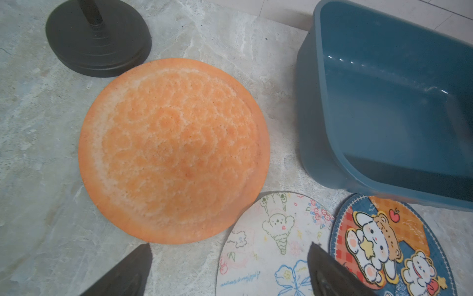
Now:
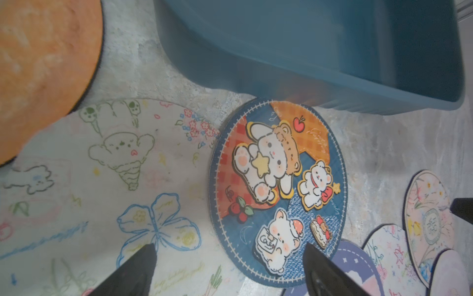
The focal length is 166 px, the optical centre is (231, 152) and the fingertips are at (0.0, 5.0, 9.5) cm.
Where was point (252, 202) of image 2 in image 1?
[364, 281]
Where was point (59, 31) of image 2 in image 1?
[252, 156]
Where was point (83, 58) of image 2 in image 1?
[262, 169]
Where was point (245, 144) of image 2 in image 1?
[353, 229]
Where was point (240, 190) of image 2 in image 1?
[353, 267]
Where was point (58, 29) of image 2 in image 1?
[252, 155]
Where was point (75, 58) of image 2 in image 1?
[258, 169]
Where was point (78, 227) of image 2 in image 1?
[255, 274]
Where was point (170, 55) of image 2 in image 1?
[305, 165]
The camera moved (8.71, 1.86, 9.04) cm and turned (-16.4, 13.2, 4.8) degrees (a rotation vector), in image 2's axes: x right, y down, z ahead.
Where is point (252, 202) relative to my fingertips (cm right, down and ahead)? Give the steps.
In image 1: (364, 281)
Lens distortion: small
Without the rotation = (364, 281) rotated by (16.4, -13.2, -4.8) degrees = (303, 200)
Shift in x = 303 - 252 = 51 px
Pixels from centre = 303 - 231 = 72 px
Depth = (focal length * move right - pixels from centre * move ahead) / shift = (166 * 8.71 - 72 * 9.04) / 51 = (1445.86 - 650.88) / 51 = 794.98 / 51 = 15.6 cm
Right of the camera ≈ 2.0 cm
Down from the camera ≈ 4.5 cm
Offset = (right, down, depth) - fingertips = (2.0, 4.5, 15.6) - (0.0, 5.0, 9.5) = (2.0, -0.5, 6.1) cm
If I closed now, would that point be between the fingertips? no
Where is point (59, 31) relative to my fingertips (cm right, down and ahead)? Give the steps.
In image 1: (252, 156)
Lens distortion: small
Without the rotation = (252, 156) rotated by (16.4, -13.2, -4.8) degrees = (212, 107)
Shift in x = 212 - 59 = 153 px
Pixels from centre = 212 - 231 = -19 px
Depth = (focal length * move right - pixels from centre * move ahead) / shift = (166 * 8.71 - (-19) * 9.04) / 153 = (1445.86 - (-171.76)) / 153 = 1617.62 / 153 = 10.6 cm
Right of the camera ≈ -11.1 cm
Down from the camera ≈ -7.3 cm
Offset = (right, down, depth) - fingertips = (-11.1, -7.3, 10.6) - (0.0, 5.0, 9.5) = (-11.1, -12.3, 1.1) cm
If I closed now, would that point be between the fingertips? no
